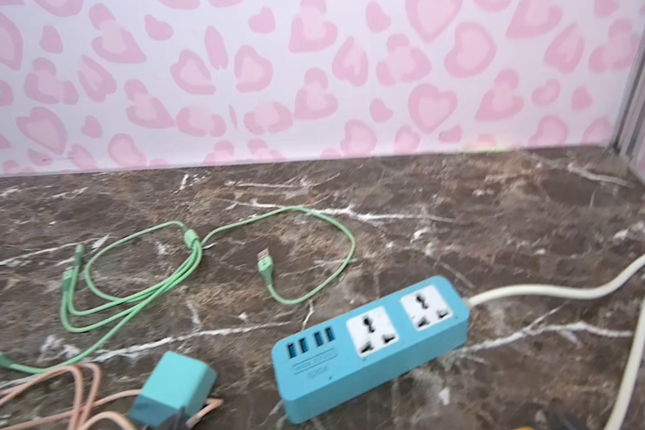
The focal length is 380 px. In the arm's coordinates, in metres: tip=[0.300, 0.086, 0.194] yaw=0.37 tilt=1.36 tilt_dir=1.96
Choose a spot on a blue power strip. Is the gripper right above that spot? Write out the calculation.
Blue power strip: at (369, 346)
Spot straight below the gripper: below the picture
Gap right in the picture ≈ -0.016 m
Gap up in the picture ≈ 0.111 m
Picture right, in the arm's axes = (cos(yaw), sin(yaw)) = (cos(0.37), sin(0.37)) = (0.932, 0.362)
Picture up, in the arm's axes = (-sin(yaw), cos(yaw)) = (-0.362, 0.932)
Move = gap right × picture right + gap up × picture up = -0.016 × (0.932, 0.362) + 0.111 × (-0.362, 0.932) = (-0.055, 0.098) m
Goal = tip + move = (0.300, 0.086) + (-0.055, 0.098) = (0.245, 0.184) m
Length of the move = √((-0.055)² + 0.098²) = 0.112 m
Lined up (within 0.02 m)? 0.112 ≥ 0.02, so no
